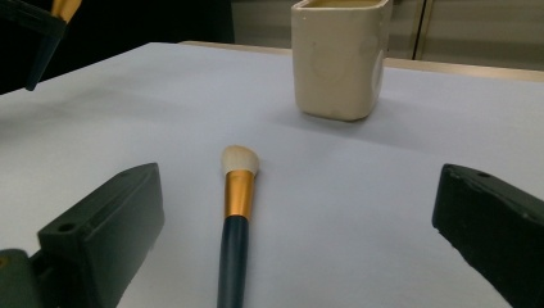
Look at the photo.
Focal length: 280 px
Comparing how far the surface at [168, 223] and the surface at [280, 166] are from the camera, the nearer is the surface at [168, 223].
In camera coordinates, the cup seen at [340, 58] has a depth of 248 mm.
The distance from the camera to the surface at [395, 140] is 257 mm.
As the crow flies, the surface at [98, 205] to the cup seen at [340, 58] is 232 mm.
